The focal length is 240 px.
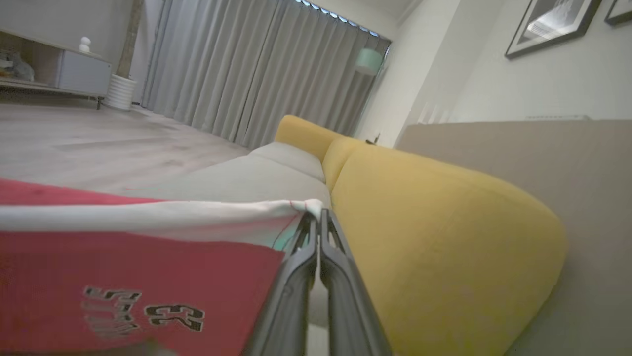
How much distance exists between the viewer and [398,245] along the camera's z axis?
500 millimetres

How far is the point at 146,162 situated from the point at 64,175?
21.45 inches

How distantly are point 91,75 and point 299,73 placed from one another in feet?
7.380

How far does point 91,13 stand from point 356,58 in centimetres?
293.1

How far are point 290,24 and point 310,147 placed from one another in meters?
1.794

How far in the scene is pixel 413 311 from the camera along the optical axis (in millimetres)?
456

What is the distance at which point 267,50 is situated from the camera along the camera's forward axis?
126.68 inches

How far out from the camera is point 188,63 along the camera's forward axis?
323.5 cm

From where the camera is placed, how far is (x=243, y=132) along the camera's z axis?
11.410 feet

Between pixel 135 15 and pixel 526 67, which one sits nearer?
pixel 526 67

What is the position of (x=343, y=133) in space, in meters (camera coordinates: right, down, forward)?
(0.398, -0.928, 3.510)

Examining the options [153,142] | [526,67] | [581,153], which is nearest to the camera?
[581,153]

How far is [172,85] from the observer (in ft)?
10.806

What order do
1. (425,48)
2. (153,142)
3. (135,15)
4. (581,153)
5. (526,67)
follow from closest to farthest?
(581,153), (526,67), (425,48), (153,142), (135,15)

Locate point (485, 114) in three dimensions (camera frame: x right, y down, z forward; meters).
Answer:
(0.900, -0.443, 1.274)

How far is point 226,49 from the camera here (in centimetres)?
320.6

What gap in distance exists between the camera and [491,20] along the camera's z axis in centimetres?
145.3

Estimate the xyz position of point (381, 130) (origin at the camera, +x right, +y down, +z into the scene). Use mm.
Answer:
(571, -589, 2114)

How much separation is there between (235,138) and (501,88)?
10.250 ft

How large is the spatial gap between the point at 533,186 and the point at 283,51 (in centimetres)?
340.7

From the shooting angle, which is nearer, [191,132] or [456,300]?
[456,300]

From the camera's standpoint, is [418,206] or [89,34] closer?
[418,206]

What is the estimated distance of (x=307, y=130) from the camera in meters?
2.673
